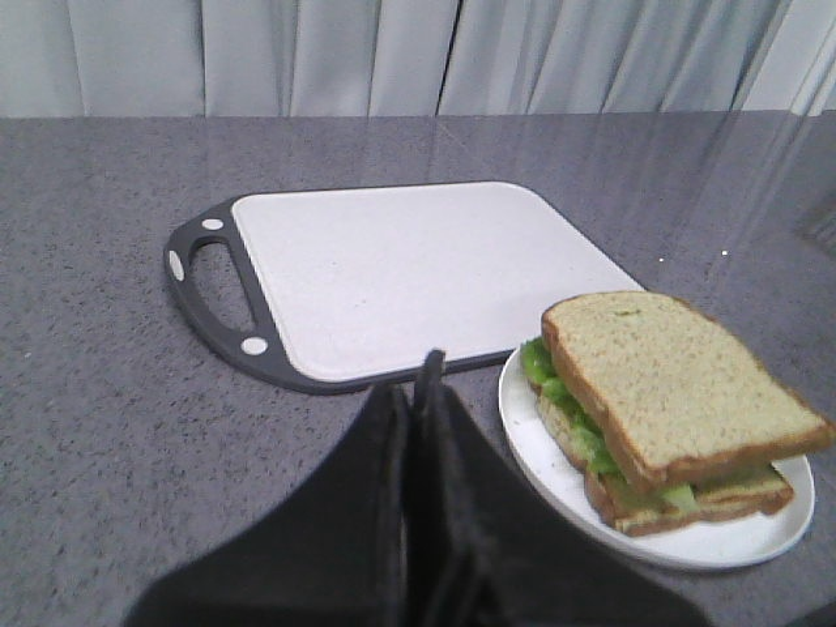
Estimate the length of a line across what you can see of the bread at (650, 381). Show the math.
Real size: about 13.6 cm
Edges: (562, 302), (745, 467)
Size in the image = sqrt((745 - 562)^2 + (467 - 302)^2) = 246 px
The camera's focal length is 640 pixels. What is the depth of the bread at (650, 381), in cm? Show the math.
Depth = focal length * real size / size in the image = 640 * 13.6 / 246 = 35.4 cm
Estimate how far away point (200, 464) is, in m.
0.334
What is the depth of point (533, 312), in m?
0.478
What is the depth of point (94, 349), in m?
0.387
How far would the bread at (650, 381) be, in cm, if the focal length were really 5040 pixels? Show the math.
Depth = focal length * real size / size in the image = 5040 * 13.6 / 246 = 278.6 cm
